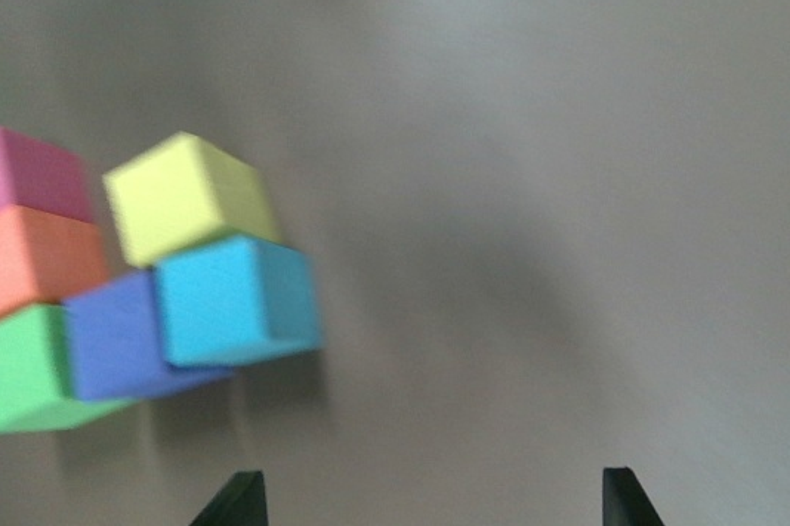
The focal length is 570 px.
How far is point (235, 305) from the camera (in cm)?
30.1
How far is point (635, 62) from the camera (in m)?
0.339
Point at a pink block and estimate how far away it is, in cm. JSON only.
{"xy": [37, 176], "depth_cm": 37.8}
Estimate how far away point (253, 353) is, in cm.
33.4
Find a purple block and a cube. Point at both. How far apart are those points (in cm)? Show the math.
Purple block: at (117, 361), depth ~ 31.3 cm
Cube: at (185, 195), depth ~ 31.9 cm
Difference across the image ~ 9.8 cm
Depth difference = 31.9 - 31.3 = 0.6 cm
Straight-line distance = sqrt(difference across the image**2 + depth difference**2) = sqrt(9.8**2 + 0.6**2) = 9.8 cm
